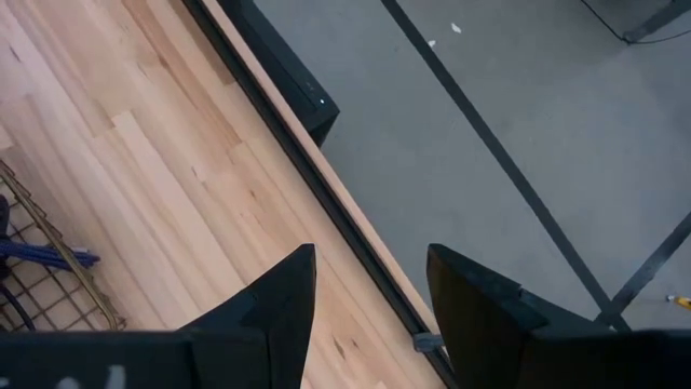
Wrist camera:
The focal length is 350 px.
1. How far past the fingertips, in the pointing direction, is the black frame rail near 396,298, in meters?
0.276 m.
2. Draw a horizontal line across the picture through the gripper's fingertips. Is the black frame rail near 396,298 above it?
No.
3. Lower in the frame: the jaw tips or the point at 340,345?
The point at 340,345.
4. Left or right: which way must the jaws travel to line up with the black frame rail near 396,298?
Right.
